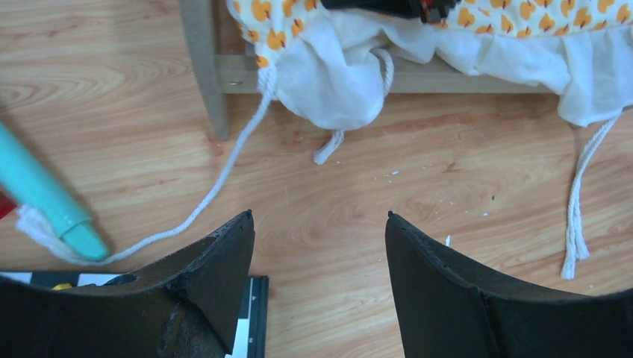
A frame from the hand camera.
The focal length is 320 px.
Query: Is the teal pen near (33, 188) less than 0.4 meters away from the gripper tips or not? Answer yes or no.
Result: Yes
